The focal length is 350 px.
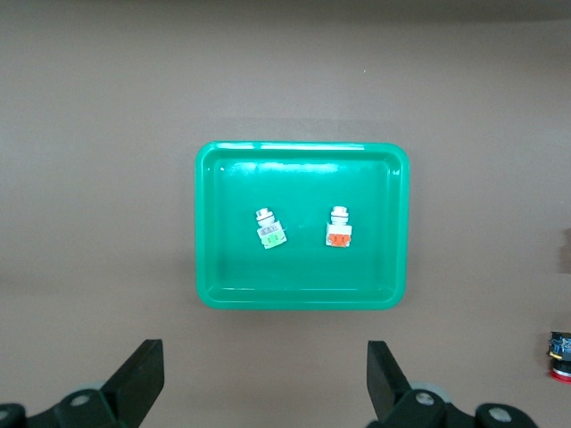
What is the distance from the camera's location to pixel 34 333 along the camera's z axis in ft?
1.872

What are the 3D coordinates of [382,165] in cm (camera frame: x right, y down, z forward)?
(15.2, -8.5, 55.9)

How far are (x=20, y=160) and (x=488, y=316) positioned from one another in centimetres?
81.2

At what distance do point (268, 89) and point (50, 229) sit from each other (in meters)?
0.420

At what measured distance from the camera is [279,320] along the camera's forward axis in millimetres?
577

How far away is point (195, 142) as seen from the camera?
551 millimetres

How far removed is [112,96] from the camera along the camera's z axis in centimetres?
54.3

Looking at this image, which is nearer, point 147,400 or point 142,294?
point 147,400

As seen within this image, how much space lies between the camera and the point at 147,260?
565 millimetres

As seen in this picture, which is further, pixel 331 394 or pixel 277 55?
pixel 331 394

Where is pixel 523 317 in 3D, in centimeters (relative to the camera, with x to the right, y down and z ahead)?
(40.1, 17.0, 58.4)

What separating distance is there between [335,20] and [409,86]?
15.6cm

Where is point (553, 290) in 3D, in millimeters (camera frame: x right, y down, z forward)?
(450, 123, 581)

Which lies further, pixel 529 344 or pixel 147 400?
pixel 529 344

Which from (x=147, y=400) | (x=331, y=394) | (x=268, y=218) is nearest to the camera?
(x=147, y=400)

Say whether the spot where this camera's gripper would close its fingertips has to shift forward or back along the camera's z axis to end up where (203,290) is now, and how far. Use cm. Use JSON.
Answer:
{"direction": "forward", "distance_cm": 37.8}

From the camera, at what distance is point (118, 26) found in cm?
53.5

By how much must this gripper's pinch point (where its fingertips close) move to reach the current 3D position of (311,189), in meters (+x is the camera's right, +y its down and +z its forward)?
(0.048, -0.108, 0.397)

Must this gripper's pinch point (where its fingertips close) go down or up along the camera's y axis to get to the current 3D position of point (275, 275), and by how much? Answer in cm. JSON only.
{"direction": "down", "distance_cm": 3.2}

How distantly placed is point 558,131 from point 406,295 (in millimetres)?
365

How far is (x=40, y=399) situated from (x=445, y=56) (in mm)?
875

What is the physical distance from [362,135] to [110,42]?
0.424m

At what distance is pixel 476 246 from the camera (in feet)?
1.880

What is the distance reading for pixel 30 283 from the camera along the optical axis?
22.21 inches

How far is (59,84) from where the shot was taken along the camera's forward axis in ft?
1.772

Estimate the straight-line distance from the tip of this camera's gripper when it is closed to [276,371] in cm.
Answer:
46.3

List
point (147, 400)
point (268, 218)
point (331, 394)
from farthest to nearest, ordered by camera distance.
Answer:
point (331, 394) → point (268, 218) → point (147, 400)
